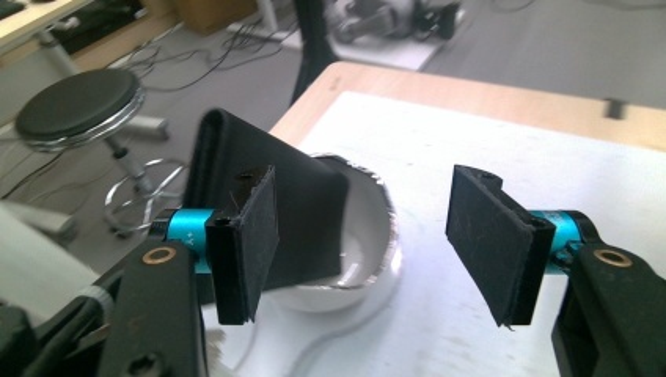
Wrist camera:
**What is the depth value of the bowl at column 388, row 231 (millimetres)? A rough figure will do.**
Around 296mm.

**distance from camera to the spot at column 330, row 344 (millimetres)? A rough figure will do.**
Around 304mm.

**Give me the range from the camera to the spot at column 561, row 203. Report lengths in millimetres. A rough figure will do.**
Around 369mm.

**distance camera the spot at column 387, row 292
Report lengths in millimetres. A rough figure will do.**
Around 317mm.

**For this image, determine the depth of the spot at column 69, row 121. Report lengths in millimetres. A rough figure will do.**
Around 823mm.

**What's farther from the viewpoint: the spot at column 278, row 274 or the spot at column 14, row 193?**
The spot at column 14, row 193.

